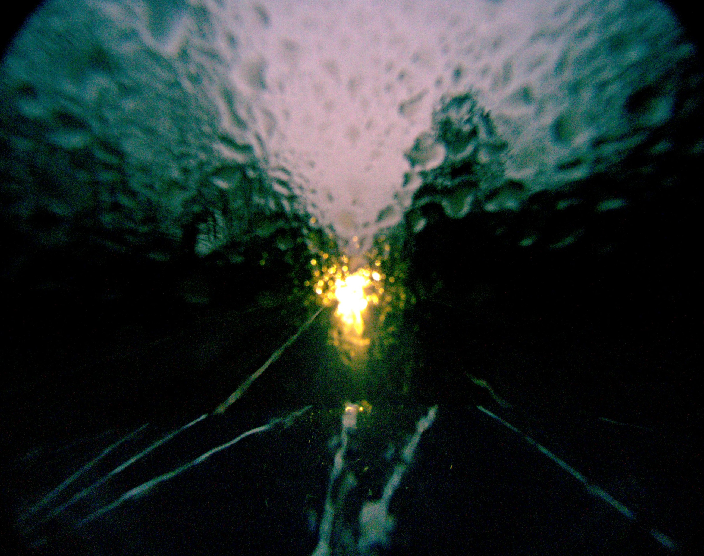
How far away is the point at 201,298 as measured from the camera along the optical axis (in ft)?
48.2

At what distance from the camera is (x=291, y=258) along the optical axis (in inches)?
1499

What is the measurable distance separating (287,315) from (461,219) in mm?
30639

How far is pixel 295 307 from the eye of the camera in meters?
14.4

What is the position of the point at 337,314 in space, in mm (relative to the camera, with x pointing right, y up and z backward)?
(-710, -1531, -11283)

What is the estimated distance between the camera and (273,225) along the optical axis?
30.6 m

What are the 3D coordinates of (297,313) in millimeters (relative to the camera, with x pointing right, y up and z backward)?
(-2691, -1569, -11904)

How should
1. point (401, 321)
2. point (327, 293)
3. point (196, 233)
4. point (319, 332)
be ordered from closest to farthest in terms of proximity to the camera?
1. point (319, 332)
2. point (401, 321)
3. point (196, 233)
4. point (327, 293)

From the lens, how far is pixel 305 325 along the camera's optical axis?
29.4 ft

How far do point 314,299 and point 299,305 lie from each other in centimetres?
341

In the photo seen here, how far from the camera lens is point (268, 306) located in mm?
15661

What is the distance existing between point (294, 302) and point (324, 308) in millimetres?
4850

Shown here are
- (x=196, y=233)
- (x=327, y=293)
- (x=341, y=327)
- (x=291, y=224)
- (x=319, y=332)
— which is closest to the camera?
(x=319, y=332)

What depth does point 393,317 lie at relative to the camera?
31.8ft

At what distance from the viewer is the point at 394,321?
8.89m

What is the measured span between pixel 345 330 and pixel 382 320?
1935 mm

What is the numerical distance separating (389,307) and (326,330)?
5630 mm

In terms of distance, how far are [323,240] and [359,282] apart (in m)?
44.9

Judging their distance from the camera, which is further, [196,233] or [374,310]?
[196,233]

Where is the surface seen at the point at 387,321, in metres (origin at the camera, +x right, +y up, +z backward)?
(1.22, -1.47, -8.92)

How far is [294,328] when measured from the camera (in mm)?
8495

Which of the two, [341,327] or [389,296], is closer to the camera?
[341,327]

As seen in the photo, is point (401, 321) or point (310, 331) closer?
point (310, 331)
